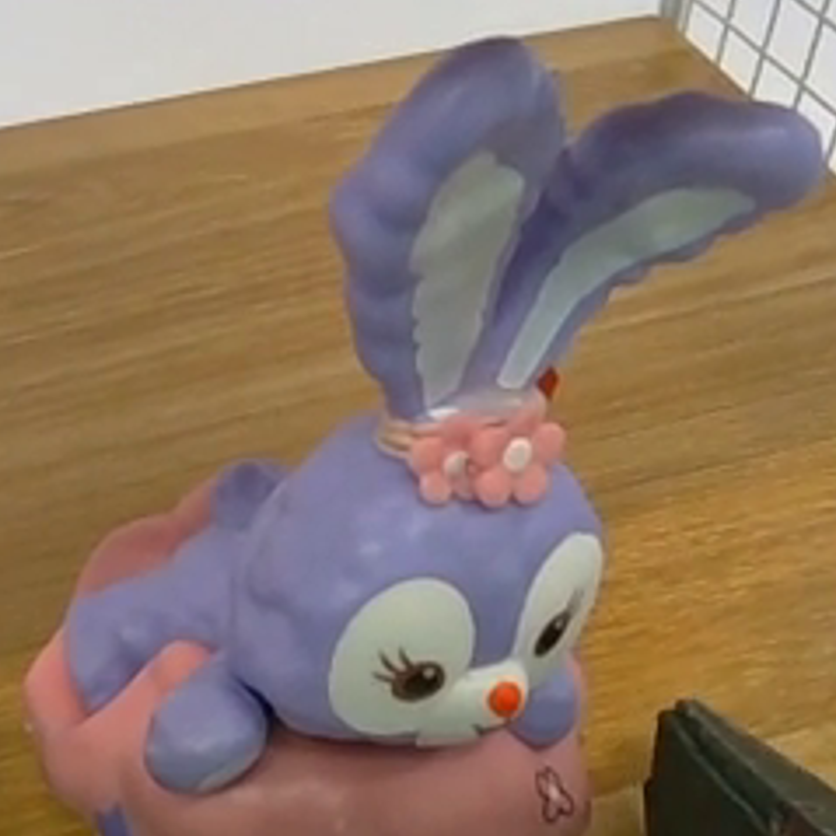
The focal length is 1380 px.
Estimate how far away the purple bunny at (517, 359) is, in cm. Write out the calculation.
Actual size ≈ 5.9 cm
Edge pixels: (284, 727), (686, 95)
Size in pixels = √((686 - 284)² + (727 - 95)²) = 749 px
Distance = focal length × actual size / size in pixels = 1380 × 5.9 / 749 = 10.9 cm
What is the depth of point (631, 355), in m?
0.21
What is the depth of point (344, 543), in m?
0.11
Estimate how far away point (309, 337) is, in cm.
21.3
